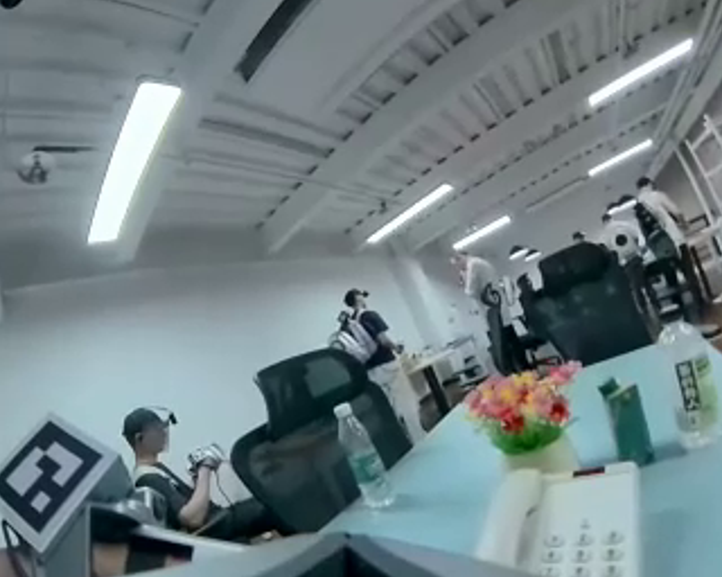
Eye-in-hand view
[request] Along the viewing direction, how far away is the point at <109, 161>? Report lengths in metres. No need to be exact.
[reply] 1.4 meters
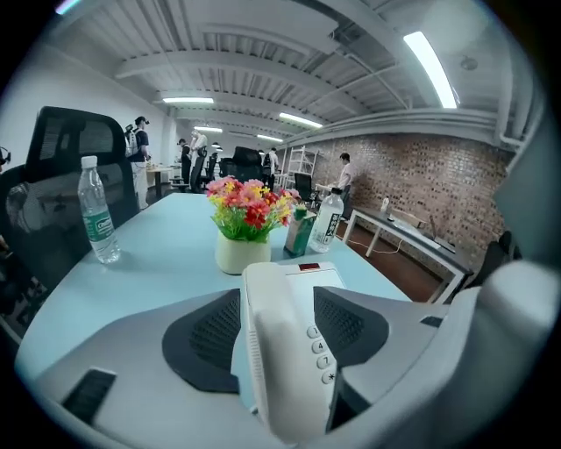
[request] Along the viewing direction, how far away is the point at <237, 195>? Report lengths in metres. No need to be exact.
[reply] 0.2 meters
